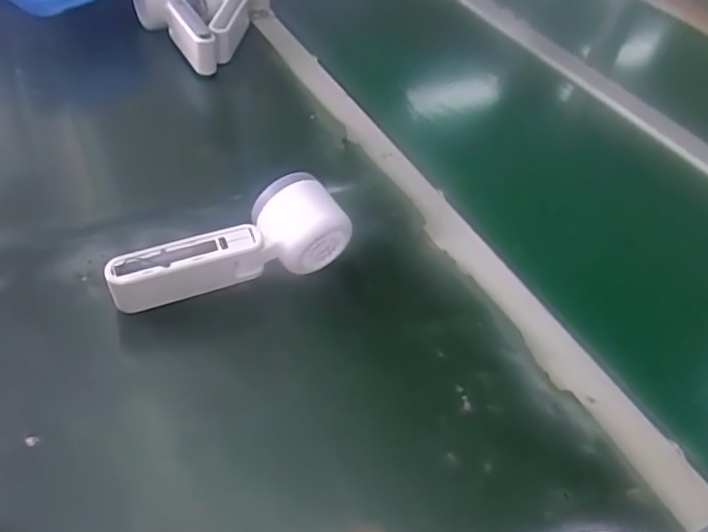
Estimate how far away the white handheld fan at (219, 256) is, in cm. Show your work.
Opposite edges: (118, 308), (338, 204)
True span ≈ 17.1 cm
Apparent span = √((338 − 118)² + (308 − 204)²) = 243 px
Focal length ≈ 620 px
Distance = focal length × true span / apparent span = 620 × 17.1 / 243 = 43.6 cm
